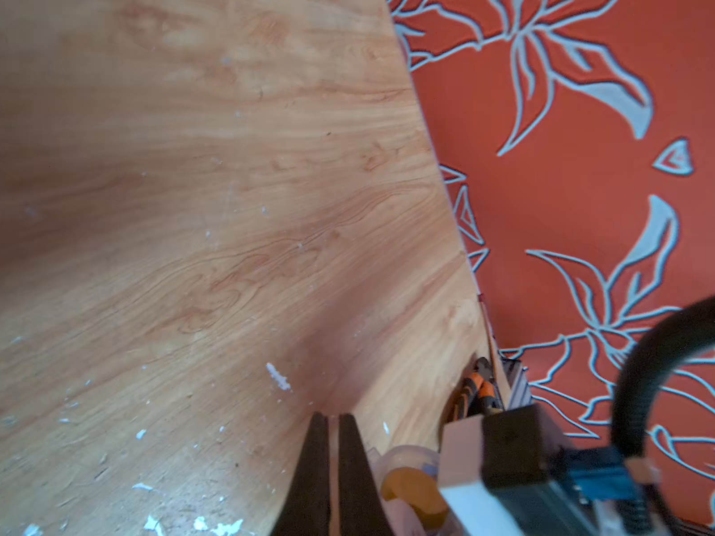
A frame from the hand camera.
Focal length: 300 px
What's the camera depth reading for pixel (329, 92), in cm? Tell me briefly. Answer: Roughly 32 cm from the viewpoint.
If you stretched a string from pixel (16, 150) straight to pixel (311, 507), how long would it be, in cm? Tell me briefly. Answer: Somewhere around 21 cm.
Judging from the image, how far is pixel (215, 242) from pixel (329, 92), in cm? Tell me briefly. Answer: Estimated: 21 cm.
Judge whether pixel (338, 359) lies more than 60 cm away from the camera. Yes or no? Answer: no
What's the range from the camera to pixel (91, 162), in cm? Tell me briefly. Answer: Pixel (91, 162) sits about 16 cm away.
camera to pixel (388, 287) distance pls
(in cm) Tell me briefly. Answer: I'd estimate 35 cm.
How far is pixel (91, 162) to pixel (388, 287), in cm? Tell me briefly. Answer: It comes to 28 cm.
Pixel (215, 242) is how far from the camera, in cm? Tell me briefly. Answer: Somewhere near 21 cm.
